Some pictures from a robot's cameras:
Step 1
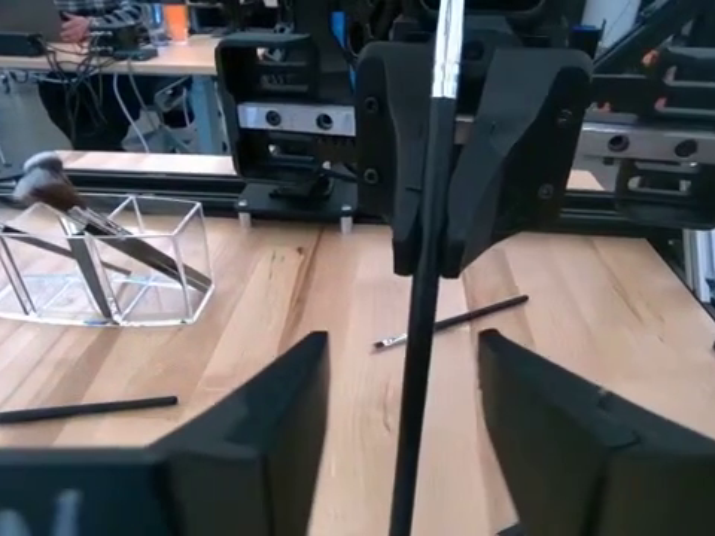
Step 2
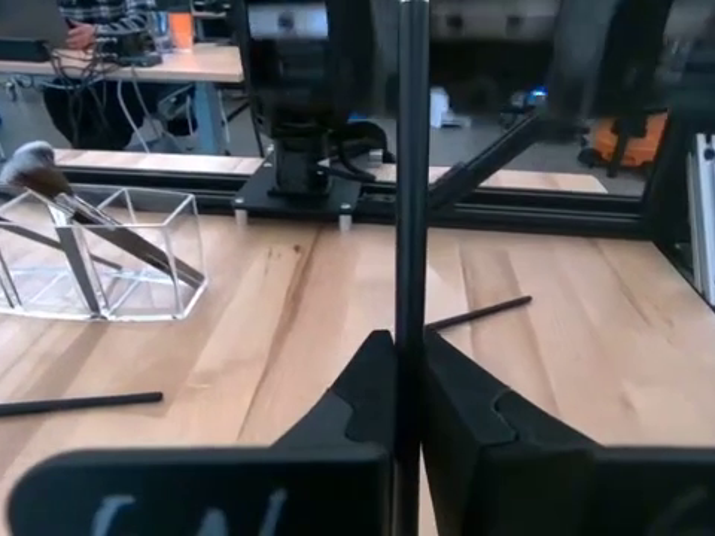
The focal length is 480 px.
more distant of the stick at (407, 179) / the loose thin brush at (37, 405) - The loose thin brush.
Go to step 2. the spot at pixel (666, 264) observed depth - 44 centimetres.
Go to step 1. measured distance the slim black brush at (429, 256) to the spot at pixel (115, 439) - 26 centimetres.
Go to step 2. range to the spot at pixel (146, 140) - 204 centimetres.
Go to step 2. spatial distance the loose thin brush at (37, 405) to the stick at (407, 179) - 29 centimetres.
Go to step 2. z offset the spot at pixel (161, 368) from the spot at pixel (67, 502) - 28 centimetres.
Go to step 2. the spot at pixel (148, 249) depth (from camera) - 35 centimetres.
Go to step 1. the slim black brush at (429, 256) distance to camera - 10 centimetres.
